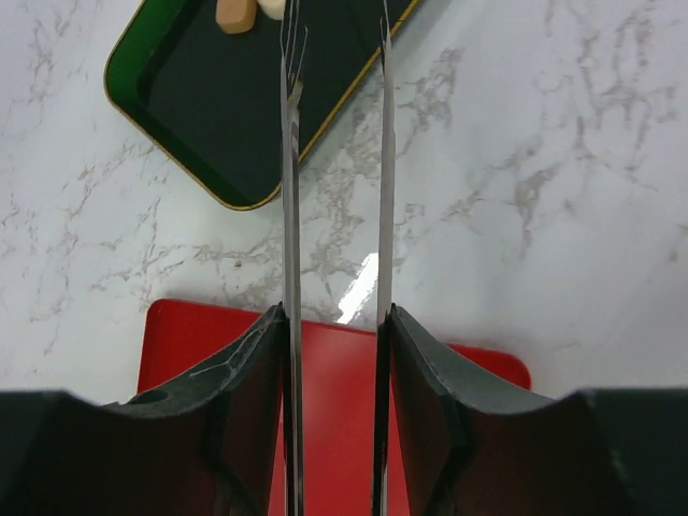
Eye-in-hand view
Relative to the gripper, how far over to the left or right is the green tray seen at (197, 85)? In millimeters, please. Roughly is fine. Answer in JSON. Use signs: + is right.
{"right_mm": -102}

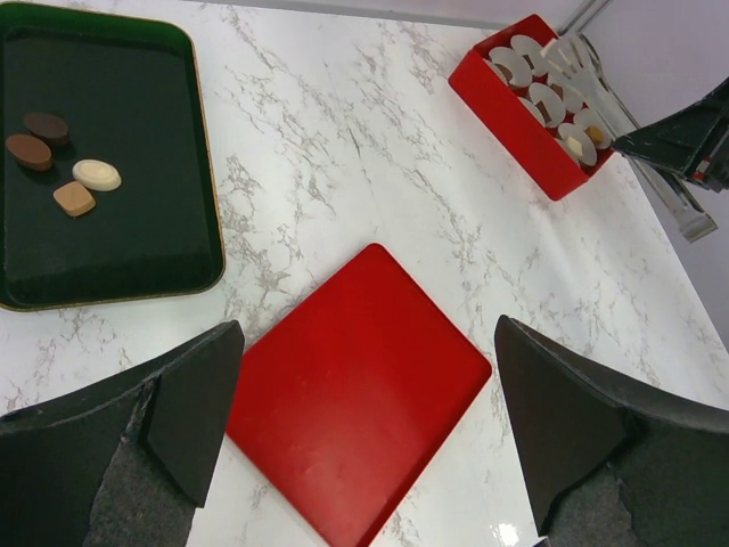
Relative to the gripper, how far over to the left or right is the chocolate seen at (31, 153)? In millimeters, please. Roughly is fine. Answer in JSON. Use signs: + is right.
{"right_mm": -294}

